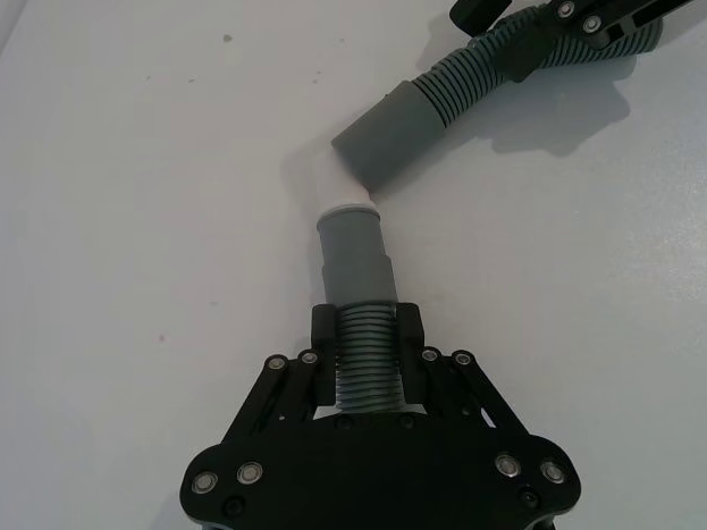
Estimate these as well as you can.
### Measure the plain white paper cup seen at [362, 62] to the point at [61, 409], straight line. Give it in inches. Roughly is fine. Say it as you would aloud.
No plain white paper cup in this image.

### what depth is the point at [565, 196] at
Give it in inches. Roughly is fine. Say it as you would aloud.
Seven inches.

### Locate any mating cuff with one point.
[385, 135]

